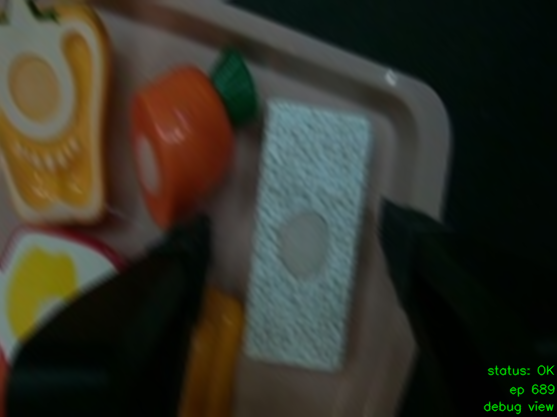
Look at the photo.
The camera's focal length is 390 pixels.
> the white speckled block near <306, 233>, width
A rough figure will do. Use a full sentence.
The white speckled block near <306, 233> is approximately 0.04 m in width.
